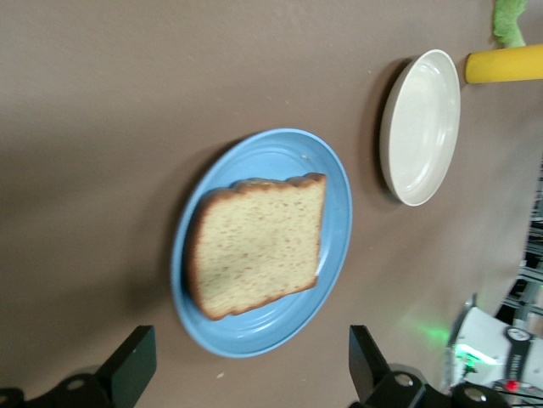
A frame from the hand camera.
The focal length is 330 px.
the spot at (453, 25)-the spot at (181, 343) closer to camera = the spot at (181, 343)
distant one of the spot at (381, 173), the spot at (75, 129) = the spot at (381, 173)
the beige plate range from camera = 447 mm
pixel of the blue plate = (330, 183)
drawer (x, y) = not found
